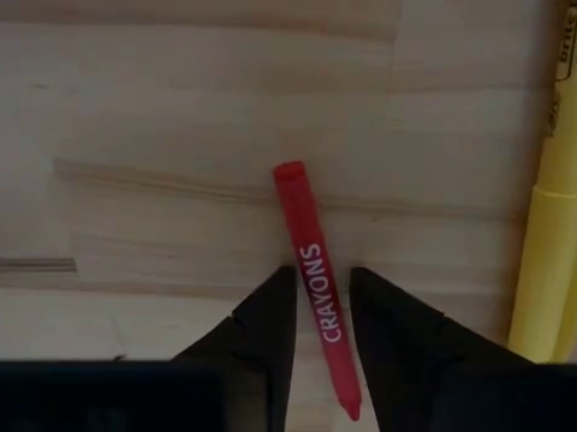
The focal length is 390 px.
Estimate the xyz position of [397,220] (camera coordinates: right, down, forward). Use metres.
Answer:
(0.029, 0.001, 0.103)

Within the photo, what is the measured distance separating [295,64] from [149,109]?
0.117ft

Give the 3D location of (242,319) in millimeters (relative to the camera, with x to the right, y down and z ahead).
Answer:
(-9, 19, 72)

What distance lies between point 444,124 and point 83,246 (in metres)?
0.10

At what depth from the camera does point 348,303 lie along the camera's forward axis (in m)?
0.11

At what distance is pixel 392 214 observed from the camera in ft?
0.34

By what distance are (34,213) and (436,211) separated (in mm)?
107

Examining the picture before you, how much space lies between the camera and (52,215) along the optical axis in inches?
4.07

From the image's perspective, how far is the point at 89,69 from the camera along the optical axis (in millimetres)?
88

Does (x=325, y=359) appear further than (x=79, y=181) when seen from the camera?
Yes

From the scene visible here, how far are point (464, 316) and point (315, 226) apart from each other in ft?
0.18

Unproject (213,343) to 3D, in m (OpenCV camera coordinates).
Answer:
(-0.012, 0.021, 0.063)

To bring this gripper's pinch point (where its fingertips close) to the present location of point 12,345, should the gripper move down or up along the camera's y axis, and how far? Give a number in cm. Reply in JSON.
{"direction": "down", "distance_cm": 2.1}

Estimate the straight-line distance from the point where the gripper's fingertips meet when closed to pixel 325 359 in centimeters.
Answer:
2.9

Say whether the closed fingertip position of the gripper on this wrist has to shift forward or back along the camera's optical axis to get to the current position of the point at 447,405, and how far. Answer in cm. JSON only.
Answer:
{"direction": "back", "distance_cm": 5.5}

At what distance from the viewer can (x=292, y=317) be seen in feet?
0.32

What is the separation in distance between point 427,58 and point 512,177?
0.04m

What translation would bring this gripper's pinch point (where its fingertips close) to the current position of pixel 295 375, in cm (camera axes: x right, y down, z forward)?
(-0.9, 3.2, 1.7)

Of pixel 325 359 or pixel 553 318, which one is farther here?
pixel 325 359

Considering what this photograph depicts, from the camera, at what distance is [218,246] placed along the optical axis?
107 mm

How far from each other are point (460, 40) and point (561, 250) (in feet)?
0.18

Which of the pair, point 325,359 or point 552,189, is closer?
point 552,189

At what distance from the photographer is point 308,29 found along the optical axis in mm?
84

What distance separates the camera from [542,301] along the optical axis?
100 millimetres

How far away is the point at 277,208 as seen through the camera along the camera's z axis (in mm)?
101
